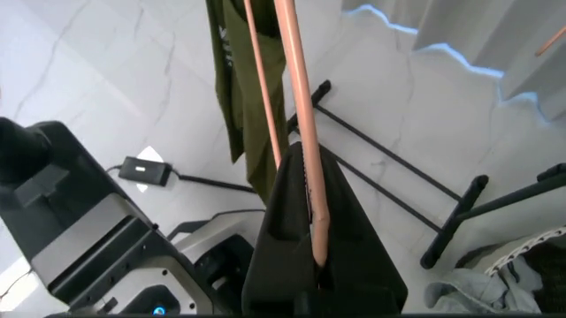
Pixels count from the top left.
Of the two, the spot at (420,97) and the spot at (31,213), which is closest to the camera?
1: the spot at (420,97) 2: the spot at (31,213)
Answer:
2
What depth does the camera see the spot at (166,276) at?
1: 226 millimeters 2: 126 millimeters 3: 403 millimeters
Answer:
3
Could you estimate how far the spot at (498,207) is from the camera?
1: 518 millimeters 2: 749 millimeters
Answer:
2
